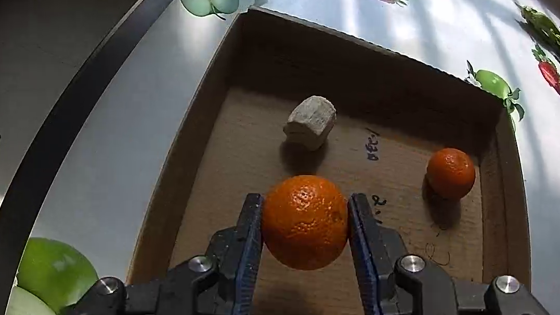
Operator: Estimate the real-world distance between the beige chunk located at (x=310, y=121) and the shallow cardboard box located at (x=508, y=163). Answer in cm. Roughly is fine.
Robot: 15 cm
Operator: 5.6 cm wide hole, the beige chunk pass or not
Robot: yes
